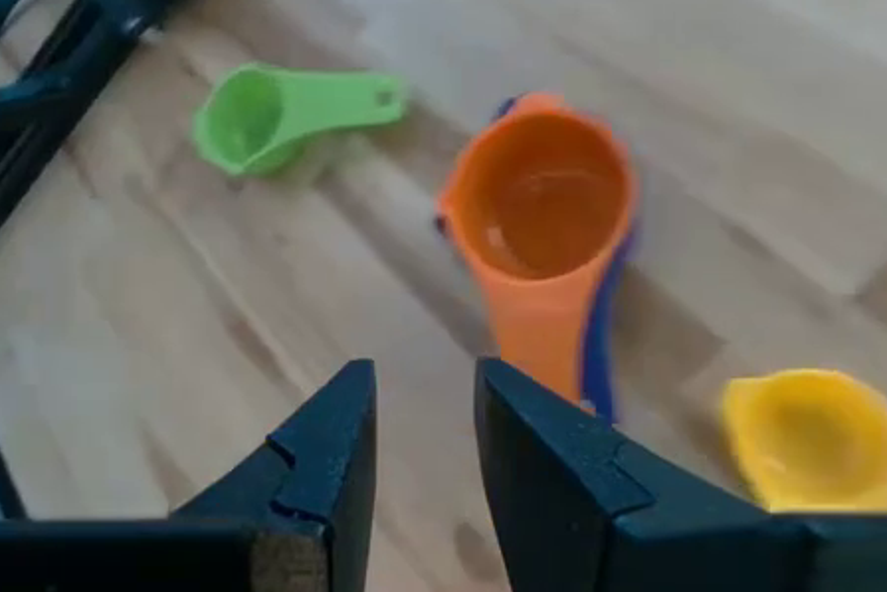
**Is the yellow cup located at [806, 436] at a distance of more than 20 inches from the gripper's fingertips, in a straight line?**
no

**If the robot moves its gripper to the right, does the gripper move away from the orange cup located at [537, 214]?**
no

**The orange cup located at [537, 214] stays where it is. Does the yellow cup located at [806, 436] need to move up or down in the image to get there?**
up

